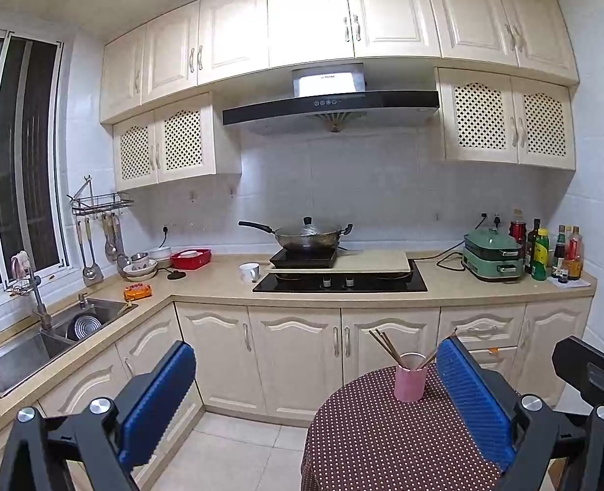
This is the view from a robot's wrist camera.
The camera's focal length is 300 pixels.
Along the viewing direction, how far away is the pink cup at <410, 383>? I need it in metres. -> 0.65 m from the camera.
Along the viewing direction, how far away is the spot at <70, 122>? I need it in metres. -> 1.22 m from the camera.
Along the viewing direction, how far away is the green cooker at <493, 255>? I need it in metres. -> 1.12 m from the camera.
Along the viewing direction, how far away is the L-shaped counter at <216, 287>? I need it in metres. -> 1.41 m from the camera.
Along the viewing direction, how far away is the wok at <309, 238>? I need it in metres. -> 1.36 m from the camera.
Along the viewing direction, how far away is the brown dotted cloth at <388, 464>? I need it in metres. -> 0.48 m from the camera.
